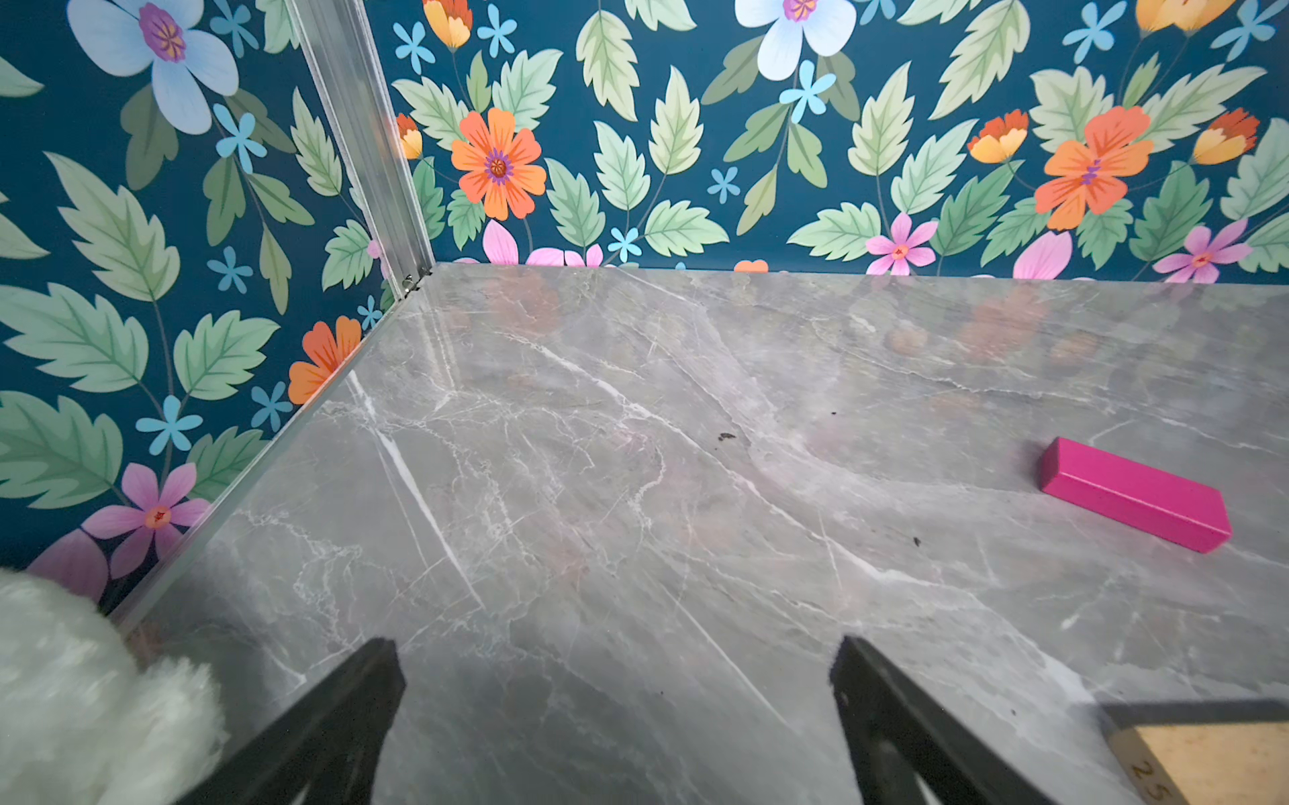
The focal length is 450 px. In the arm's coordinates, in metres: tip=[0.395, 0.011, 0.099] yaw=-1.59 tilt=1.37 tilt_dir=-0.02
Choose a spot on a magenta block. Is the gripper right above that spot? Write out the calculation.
Magenta block: pixel (1094, 479)
Spot straight below the gripper: (632, 789)
Error right in the image ≈ 0.226 m
Error up in the image ≈ 0.106 m
Image right, in the arm's axes = (cos(yaw), sin(yaw)) = (cos(-1.59), sin(-1.59)) = (-0.019, -1.000)
Image up, in the arm's axes = (-sin(yaw), cos(yaw)) = (1.000, -0.019)
Move = error right * image right + error up * image up = 0.226 * (-0.019, -1.000) + 0.106 * (1.000, -0.019) = (0.102, -0.228) m
Goal = tip + move = (0.395, 0.011) + (0.102, -0.228) = (0.497, -0.217) m
Distance to move = sqrt(0.102^2 + (-0.228)^2) = 0.250 m
Lined up (within 0.02 m)? 0.250 >= 0.02, so no
